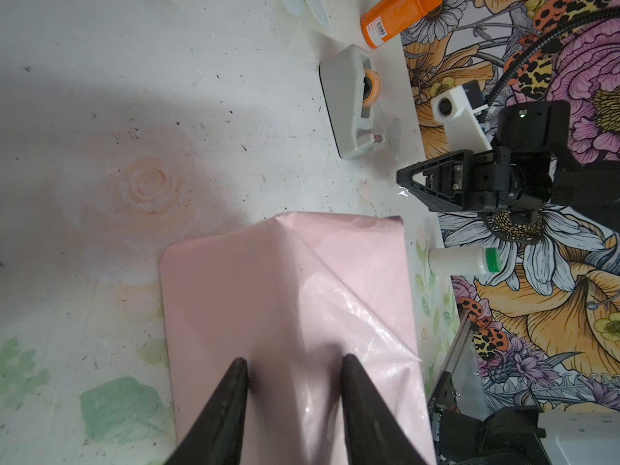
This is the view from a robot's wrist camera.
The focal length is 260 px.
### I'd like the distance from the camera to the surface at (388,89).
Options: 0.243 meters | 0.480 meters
0.480 meters

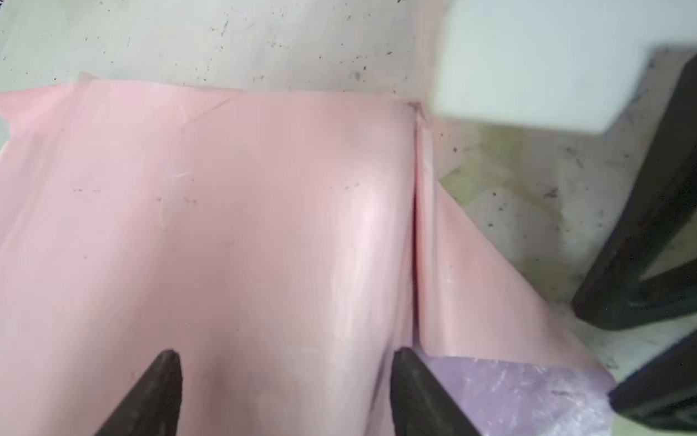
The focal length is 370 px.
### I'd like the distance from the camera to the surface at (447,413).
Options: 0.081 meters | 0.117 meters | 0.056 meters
0.081 meters

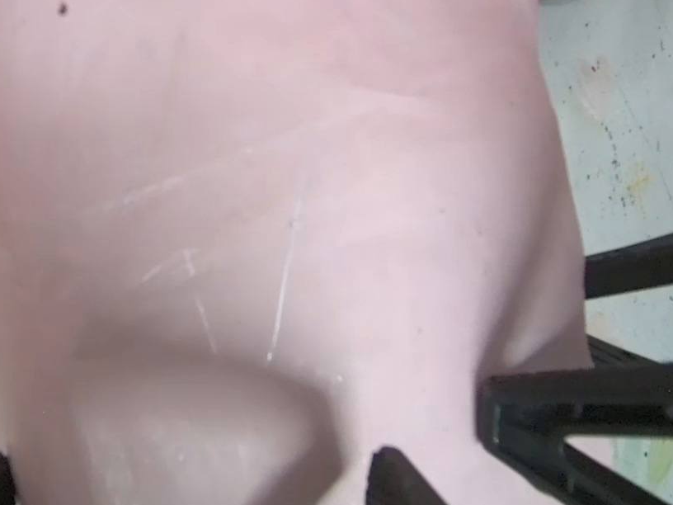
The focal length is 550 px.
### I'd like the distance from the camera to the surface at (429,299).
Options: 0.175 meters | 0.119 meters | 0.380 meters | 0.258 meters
0.119 meters

